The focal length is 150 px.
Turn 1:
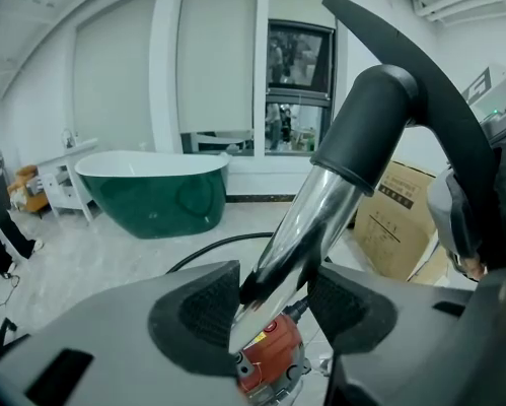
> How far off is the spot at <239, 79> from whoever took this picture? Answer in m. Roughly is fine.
1.2 metres
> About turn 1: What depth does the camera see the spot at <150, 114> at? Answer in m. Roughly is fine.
1.3 metres
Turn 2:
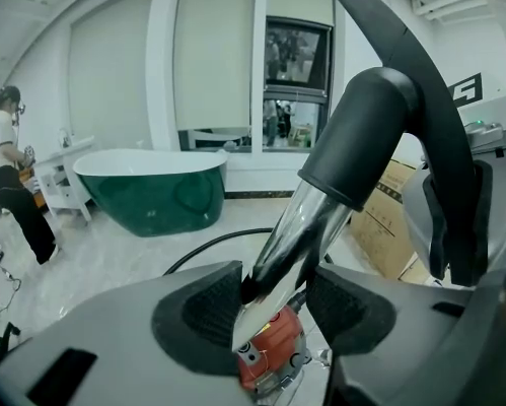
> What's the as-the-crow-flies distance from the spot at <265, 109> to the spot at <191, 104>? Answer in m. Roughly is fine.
0.8 metres
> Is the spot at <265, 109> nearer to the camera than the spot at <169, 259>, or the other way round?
the spot at <169, 259>
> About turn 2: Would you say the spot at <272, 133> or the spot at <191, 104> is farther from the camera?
the spot at <272, 133>
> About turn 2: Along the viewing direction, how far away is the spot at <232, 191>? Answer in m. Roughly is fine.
1.6 metres
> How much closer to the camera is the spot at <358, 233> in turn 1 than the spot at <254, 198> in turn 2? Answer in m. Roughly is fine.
0.7 metres
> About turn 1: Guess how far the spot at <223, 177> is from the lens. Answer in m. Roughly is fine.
1.2 metres
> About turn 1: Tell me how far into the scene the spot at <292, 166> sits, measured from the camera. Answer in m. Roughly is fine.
1.4 metres
